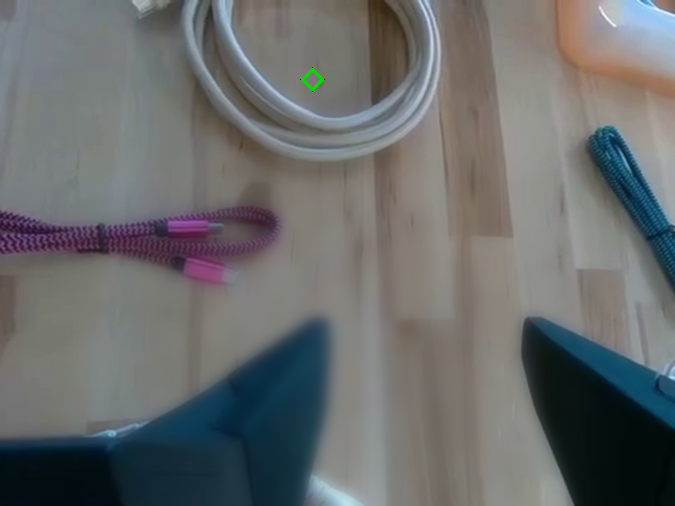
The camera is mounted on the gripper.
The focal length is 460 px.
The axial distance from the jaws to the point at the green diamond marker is 197 millimetres.
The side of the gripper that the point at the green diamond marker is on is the left.
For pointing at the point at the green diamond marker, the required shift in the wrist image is up.
